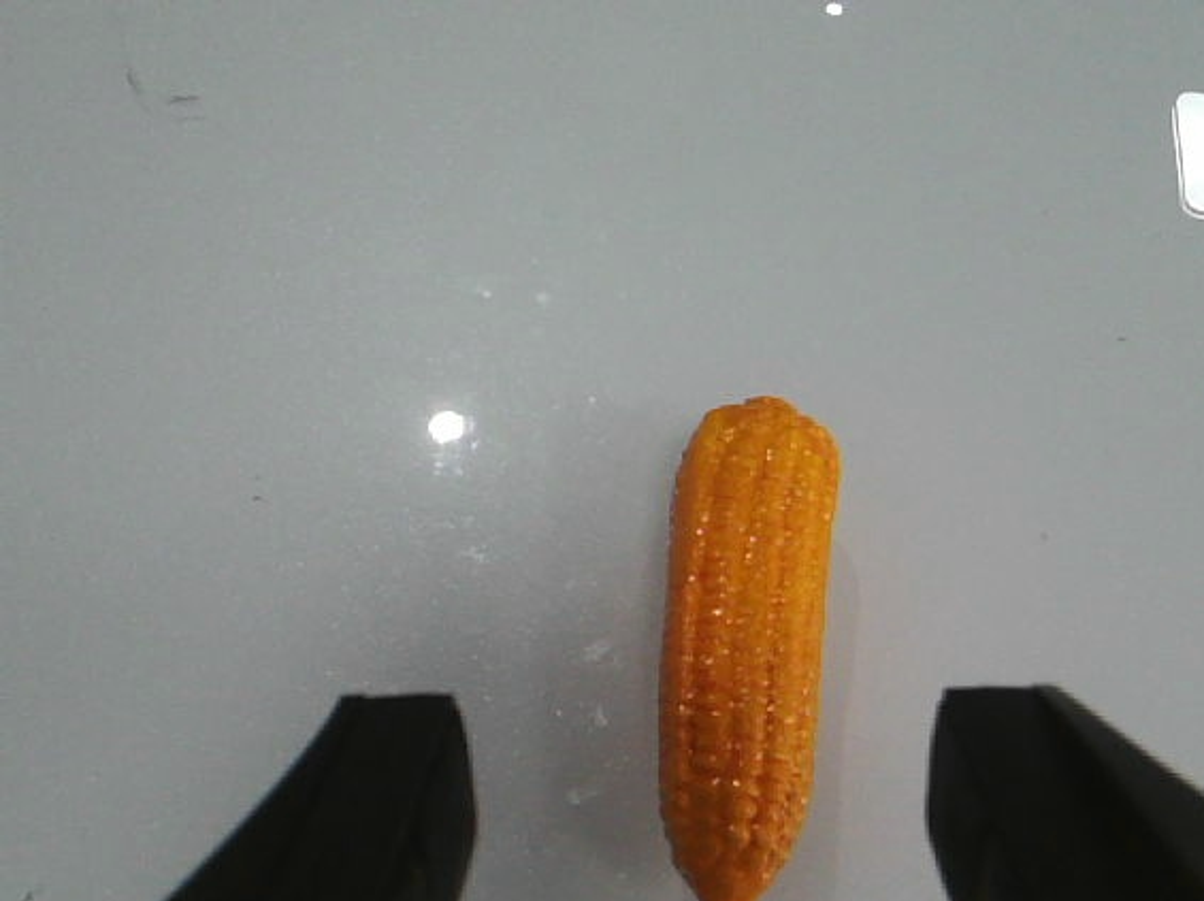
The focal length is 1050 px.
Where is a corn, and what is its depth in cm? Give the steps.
Location: (755, 495)
Edge pixels: (664, 651), (819, 664)
Apparent size = sqrt((819 - 664)**2 + (664 - 651)**2) = 156 px
Physical size ~ 4.0 cm
Distance = focal length * physical size / apparent size = 1050 * 4.0 / 156 = 26.9 cm
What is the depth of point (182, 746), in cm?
28.2
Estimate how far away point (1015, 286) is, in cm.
36.9
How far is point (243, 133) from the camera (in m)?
0.387
